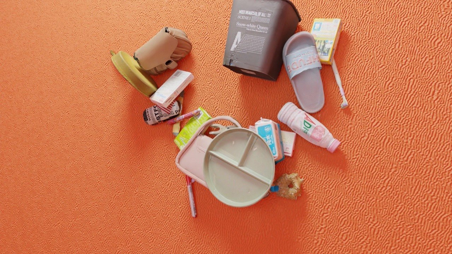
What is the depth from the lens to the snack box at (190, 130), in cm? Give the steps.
Edges: (206, 111), (175, 144)
Actual size parallel to the image plane: about 15.5 cm
Size in pixels = sqrt((206 - 175)^2 + (144 - 111)^2) = 45 px
Focal length: about 320 px
Distance from the camera = focal length * actual size / size in pixels = 320 * 15.5 / 45 = 110.2 cm
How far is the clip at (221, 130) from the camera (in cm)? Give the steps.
Edges: (210, 125), (236, 127)
Actual size parallel to the image plane: about 9.1 cm
Size in pixels = sqrt((236 - 210)^2 + (127 - 125)^2) = 26 px
Distance from the camera = focal length * actual size / size in pixels = 320 * 9.1 / 26 = 112.0 cm
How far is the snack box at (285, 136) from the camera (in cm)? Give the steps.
Edges: (248, 128), (296, 135)
Actual size parallel to the image plane: about 15.3 cm
Size in pixels = sqrt((296 - 248)^2 + (135 - 128)^2) = 49 px
Distance from the camera = focal length * actual size / size in pixels = 320 * 15.3 / 49 = 99.9 cm
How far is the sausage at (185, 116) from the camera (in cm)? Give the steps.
Edges: (166, 123), (200, 110)
Actual size parallel to the image plane: about 12.8 cm
Size in pixels = sqrt((200 - 166)^2 + (123 - 110)^2) = 36 px
Distance from the camera = focal length * actual size / size in pixels = 320 * 12.8 / 36 = 113.8 cm
